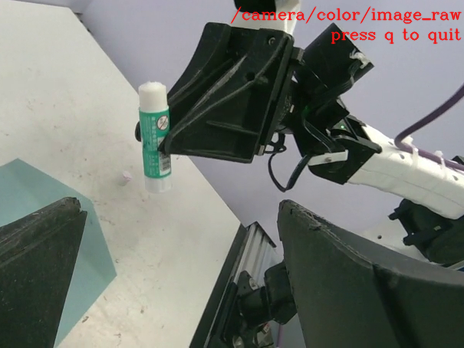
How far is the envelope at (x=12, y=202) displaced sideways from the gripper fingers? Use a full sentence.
With respect to the gripper tips, the lateral displacement of the envelope at (x=12, y=202) is 22.8 centimetres left.
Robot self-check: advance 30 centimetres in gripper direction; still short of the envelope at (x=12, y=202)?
Nope
